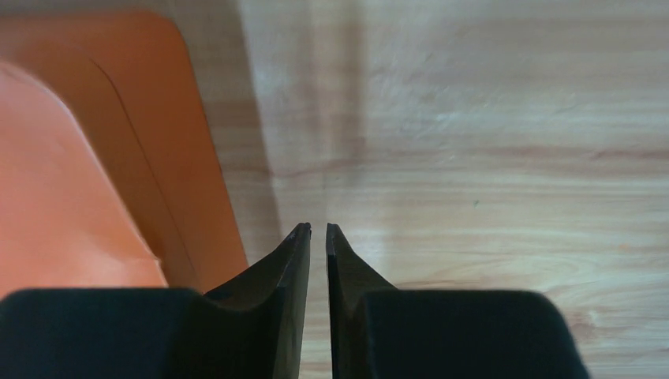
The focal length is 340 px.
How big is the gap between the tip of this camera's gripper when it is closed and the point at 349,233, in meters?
0.040

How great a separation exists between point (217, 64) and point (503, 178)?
0.140 m

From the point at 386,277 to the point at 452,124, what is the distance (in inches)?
4.06

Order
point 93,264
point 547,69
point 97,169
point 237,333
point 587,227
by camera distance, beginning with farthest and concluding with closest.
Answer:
point 587,227 > point 547,69 > point 93,264 > point 97,169 > point 237,333

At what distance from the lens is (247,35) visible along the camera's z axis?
0.128m

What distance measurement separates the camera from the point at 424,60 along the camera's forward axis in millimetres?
133

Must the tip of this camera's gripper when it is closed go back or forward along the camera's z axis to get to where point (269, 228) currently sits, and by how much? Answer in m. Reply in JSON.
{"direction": "forward", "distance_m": 0.035}

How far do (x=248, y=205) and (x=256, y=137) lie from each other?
1.57 inches

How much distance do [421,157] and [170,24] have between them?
0.381ft

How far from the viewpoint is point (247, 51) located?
0.431 feet

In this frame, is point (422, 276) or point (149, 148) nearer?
point (149, 148)

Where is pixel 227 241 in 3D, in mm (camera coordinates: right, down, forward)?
(-51, 27, 168)

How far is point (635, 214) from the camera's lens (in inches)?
6.98

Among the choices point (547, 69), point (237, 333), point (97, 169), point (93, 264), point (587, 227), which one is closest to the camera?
point (237, 333)

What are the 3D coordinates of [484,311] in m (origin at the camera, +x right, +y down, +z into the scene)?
(0.015, 0.012, 0.032)

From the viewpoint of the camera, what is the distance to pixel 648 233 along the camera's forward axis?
0.607ft

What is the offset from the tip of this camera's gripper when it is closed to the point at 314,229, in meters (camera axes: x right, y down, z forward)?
(-0.003, 0.003, 0.035)

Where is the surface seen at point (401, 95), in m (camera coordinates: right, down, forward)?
(0.029, -0.038, 0.141)

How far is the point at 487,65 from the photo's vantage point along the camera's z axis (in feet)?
0.438

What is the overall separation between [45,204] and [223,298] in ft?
0.220

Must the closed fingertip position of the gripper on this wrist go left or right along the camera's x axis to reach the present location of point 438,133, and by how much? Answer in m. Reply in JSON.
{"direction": "right", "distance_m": 0.054}

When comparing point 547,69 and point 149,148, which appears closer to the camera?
point 149,148

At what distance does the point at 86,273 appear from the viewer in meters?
0.114

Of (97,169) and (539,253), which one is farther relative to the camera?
(539,253)

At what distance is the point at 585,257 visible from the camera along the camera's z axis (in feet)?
0.644

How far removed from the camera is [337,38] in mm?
128

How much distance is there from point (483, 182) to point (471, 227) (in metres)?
0.030
